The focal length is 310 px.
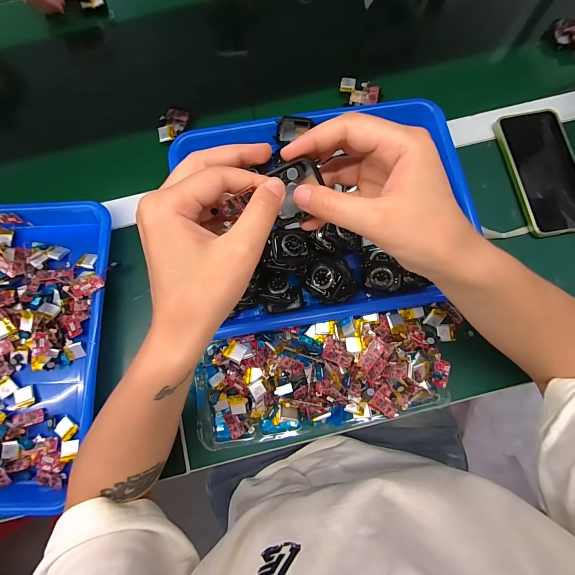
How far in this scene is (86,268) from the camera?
36.8cm

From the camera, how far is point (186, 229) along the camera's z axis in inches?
6.33

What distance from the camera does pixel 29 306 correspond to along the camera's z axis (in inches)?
14.04

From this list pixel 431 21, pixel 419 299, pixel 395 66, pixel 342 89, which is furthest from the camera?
pixel 395 66

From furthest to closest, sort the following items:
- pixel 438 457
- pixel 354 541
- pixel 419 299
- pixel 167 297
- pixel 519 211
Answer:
pixel 438 457, pixel 519 211, pixel 419 299, pixel 354 541, pixel 167 297

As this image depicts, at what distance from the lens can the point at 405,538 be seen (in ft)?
0.722

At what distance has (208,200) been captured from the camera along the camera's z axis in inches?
6.81

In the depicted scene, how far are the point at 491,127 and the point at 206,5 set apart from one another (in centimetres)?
84.5

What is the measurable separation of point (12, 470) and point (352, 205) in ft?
1.417

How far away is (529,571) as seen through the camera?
184 mm

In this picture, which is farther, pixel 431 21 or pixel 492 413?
pixel 431 21

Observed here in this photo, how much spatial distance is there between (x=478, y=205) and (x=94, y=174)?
30.43 inches

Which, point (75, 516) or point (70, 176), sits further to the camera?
point (70, 176)

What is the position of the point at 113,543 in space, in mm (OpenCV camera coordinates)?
(-124, 183, 223)

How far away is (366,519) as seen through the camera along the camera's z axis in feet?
0.805

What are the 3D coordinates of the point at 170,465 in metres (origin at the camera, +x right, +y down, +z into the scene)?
(-0.121, 0.183, 0.321)

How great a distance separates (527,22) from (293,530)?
1.108m

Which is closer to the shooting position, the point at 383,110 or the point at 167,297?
the point at 167,297

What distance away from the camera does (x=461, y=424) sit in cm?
67.1

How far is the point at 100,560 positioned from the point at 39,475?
0.169 metres

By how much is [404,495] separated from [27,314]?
16.58 inches

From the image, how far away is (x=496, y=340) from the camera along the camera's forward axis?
0.903 ft

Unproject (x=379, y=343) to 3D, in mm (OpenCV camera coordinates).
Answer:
(91, 56, 309)
